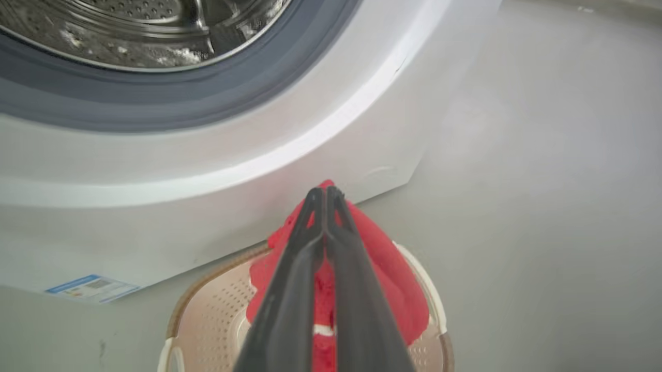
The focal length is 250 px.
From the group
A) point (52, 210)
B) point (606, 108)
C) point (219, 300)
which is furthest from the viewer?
point (606, 108)

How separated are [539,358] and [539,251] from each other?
0.185m

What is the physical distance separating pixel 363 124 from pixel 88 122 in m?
0.271

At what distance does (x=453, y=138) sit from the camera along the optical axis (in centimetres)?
62.1

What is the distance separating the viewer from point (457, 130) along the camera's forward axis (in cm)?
63.5

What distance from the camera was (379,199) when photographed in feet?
1.761

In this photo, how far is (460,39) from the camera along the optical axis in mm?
269

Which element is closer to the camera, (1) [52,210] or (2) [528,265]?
(1) [52,210]

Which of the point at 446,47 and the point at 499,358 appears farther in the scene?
the point at 499,358

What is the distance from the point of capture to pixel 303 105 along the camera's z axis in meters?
0.281

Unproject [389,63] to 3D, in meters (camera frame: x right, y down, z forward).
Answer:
(0.064, -0.125, 0.272)

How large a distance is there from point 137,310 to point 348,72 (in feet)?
1.675

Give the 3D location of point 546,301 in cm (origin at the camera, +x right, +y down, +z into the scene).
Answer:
(38.1, 21.5, 43.1)

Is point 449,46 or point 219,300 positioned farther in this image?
point 219,300

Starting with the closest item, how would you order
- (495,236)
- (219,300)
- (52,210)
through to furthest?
1. (52,210)
2. (219,300)
3. (495,236)

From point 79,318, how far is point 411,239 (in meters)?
0.605

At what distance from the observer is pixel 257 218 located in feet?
1.311

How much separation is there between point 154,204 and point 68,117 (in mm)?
121

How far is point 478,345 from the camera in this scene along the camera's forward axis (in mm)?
400

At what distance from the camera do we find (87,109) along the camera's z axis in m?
0.196

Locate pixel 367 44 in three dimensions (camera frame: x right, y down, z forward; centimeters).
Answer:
(3.9, -13.5, 25.3)

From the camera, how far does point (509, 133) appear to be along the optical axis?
62.9 cm

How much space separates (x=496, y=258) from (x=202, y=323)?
0.502 metres
